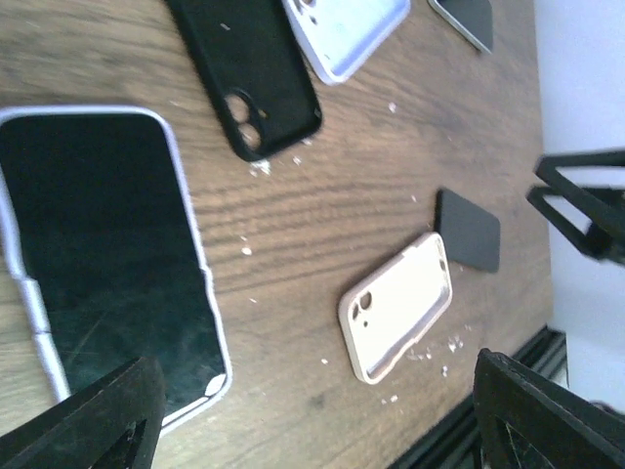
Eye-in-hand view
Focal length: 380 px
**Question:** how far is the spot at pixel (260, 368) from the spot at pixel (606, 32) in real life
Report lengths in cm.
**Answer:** 77 cm

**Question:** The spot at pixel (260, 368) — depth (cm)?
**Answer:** 23 cm

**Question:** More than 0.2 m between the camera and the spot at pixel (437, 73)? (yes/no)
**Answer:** yes

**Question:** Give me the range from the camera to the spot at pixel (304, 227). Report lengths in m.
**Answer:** 0.26 m

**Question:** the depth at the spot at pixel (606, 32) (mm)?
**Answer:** 629 mm

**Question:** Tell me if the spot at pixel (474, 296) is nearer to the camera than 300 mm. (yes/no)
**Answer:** no

